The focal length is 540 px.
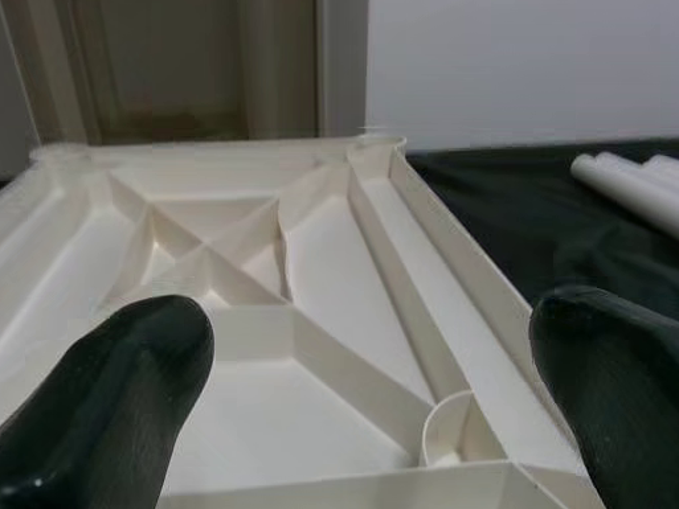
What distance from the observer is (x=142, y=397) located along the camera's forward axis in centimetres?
7.0

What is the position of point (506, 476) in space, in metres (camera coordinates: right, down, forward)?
(0.055, 0.074, 0.176)

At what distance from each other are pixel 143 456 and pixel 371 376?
155 millimetres

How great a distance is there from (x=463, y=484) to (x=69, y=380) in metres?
0.146

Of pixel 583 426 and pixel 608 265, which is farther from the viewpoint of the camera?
pixel 608 265

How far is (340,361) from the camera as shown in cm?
23.3

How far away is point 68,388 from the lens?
6.3 centimetres

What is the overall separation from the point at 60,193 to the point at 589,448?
38.7 cm

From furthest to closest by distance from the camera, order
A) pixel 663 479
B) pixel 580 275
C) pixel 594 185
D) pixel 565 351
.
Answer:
pixel 594 185 > pixel 580 275 > pixel 565 351 > pixel 663 479

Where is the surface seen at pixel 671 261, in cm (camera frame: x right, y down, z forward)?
(23.2, 0.5, 38.0)

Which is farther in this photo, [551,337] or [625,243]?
[625,243]

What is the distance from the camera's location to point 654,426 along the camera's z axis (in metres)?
0.068

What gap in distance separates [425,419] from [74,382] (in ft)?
0.506

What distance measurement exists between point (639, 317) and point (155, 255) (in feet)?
0.968

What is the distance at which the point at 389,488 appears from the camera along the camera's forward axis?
175 millimetres

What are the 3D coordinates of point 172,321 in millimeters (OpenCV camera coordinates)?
(-27, 11, 86)

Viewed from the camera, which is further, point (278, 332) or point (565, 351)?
point (278, 332)

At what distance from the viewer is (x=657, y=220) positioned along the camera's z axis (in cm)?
41.4

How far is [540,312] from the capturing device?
96 millimetres

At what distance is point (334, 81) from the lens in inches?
28.00

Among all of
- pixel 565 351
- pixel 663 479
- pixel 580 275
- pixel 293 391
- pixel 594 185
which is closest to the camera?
pixel 663 479

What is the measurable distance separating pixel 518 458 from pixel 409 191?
0.799 feet

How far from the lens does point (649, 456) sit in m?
0.069
